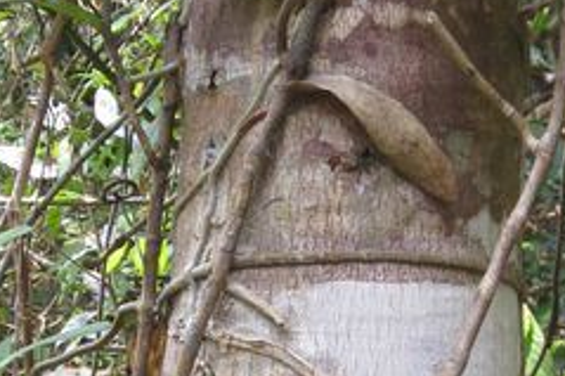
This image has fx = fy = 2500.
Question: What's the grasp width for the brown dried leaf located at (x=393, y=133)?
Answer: I'd say 2.7 centimetres.

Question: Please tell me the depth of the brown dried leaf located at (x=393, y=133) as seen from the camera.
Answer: The brown dried leaf located at (x=393, y=133) sits about 128.4 centimetres away.

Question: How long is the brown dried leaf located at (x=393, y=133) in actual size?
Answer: Approximately 9.0 centimetres.

